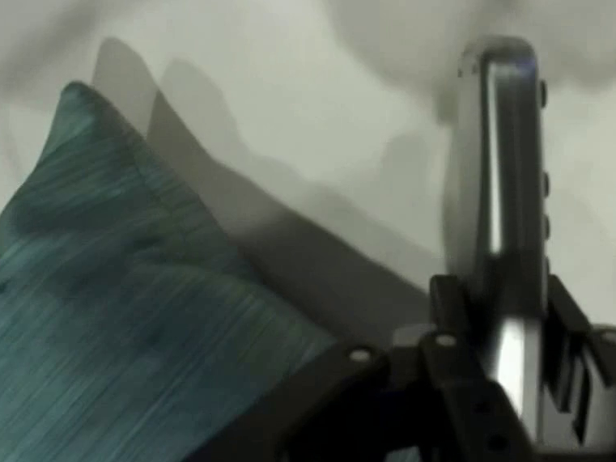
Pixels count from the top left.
Which of the plump teal-blue cushion-like cloth at (89, 341) and the point at (380, 339) is the camera farther from? -> The point at (380, 339)
Estimate how far from the lens the point at (496, 96) is. Roughly is fine. -> 6 in
Is the point at (348, 276) farther from the camera than the point at (114, 432), or is it the other way around? -> The point at (348, 276)
Which of the point at (426, 285) and the point at (308, 376) is the camera farther from? -> The point at (426, 285)
Say how far the point at (114, 432) is from the point at (380, 339). Roughly is fine. -> 6 in
depth of the point at (91, 74)
Roughly is fine. -> 11 in
Please determine how far apart the point at (348, 276) and the plump teal-blue cushion-like cloth at (89, 341) are. Roughly is fine. -> 5 in
Find the real distance, not the image one, between the point at (308, 376) and the point at (496, 96). Roughly is fine. -> 3 in
